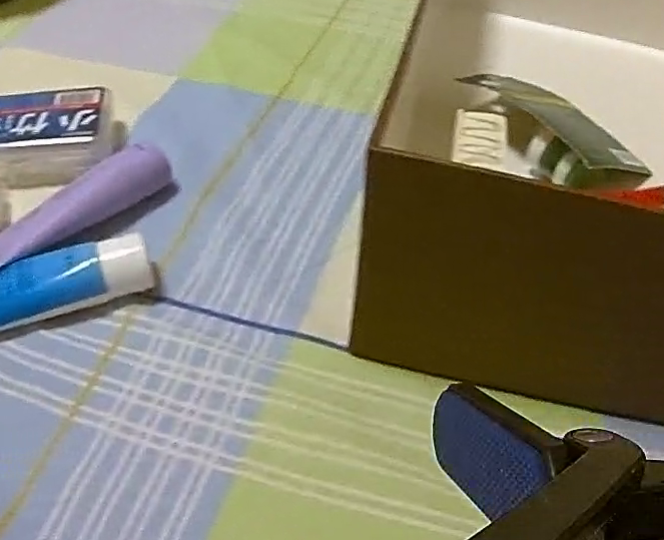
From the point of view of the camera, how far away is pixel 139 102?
456 mm

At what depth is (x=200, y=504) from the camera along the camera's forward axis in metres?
0.281

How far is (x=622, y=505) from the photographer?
85mm

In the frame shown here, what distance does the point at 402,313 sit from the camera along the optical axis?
1.001 ft

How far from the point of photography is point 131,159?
37.9 centimetres

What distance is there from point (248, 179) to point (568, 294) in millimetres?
204

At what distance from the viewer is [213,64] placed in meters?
0.487

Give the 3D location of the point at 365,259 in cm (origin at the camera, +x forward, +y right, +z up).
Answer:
(28.8, 1.3, 0.4)

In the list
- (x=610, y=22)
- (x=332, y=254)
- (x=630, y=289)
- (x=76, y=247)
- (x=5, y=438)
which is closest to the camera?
(x=630, y=289)

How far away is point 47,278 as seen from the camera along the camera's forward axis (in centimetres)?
32.7

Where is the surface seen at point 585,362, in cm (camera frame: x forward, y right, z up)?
(29.7, 10.5, -3.9)

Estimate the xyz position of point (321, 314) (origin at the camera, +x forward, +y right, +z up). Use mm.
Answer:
(352, -4, -21)

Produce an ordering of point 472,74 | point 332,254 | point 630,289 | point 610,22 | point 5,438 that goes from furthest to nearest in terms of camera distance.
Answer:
point 610,22 > point 472,74 > point 332,254 > point 5,438 > point 630,289

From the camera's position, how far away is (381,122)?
0.860 feet

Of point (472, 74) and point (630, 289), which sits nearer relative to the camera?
point (630, 289)

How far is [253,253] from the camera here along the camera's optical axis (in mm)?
374

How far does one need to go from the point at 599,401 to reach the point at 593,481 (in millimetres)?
248

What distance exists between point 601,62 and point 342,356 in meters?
0.325

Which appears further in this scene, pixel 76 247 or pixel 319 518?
pixel 76 247

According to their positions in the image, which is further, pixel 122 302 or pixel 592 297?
pixel 122 302

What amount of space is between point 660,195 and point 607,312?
5.65 inches

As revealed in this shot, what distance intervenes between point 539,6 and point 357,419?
371 millimetres

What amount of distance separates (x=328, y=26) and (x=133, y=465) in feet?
1.174
